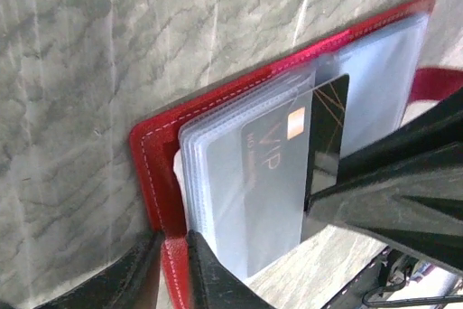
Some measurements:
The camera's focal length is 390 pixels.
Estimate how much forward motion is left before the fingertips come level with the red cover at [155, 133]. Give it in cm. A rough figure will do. Roughly 1 cm ahead of the tips.
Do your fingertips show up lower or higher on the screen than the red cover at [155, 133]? The fingertips are lower in the picture.
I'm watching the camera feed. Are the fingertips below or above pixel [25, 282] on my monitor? In the picture, the fingertips are above pixel [25, 282].
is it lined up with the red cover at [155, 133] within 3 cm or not No
